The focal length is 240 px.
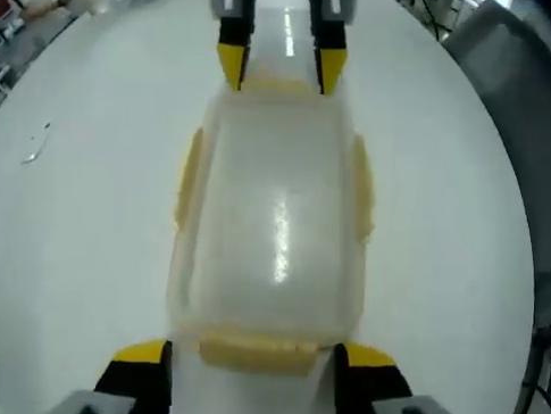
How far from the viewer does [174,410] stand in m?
0.099

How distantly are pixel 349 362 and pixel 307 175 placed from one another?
0.374 feet

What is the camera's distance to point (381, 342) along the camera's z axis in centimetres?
11.7

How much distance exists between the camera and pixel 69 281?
12.9cm

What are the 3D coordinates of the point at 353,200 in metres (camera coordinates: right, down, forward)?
(0.051, -0.005, 0.151)

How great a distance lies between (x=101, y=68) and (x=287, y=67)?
0.279m

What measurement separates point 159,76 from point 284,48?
0.138 meters

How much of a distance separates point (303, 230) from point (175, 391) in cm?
13.0

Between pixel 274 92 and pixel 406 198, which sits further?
pixel 274 92

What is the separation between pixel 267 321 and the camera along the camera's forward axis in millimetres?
123

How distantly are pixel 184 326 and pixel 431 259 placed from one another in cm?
16.5

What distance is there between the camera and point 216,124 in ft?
0.580

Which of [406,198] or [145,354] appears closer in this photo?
[145,354]

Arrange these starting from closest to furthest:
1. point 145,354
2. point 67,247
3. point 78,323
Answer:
point 145,354, point 78,323, point 67,247

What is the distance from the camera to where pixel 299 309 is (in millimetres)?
126

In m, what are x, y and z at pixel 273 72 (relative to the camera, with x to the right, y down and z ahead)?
(0.000, -0.128, 0.202)

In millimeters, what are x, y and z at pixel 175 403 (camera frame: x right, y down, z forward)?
(-60, 120, 101)

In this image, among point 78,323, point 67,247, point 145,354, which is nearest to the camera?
point 145,354

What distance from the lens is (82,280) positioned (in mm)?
130

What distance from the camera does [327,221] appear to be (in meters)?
0.146

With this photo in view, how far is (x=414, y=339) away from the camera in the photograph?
0.381ft

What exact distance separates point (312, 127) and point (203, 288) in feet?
0.445
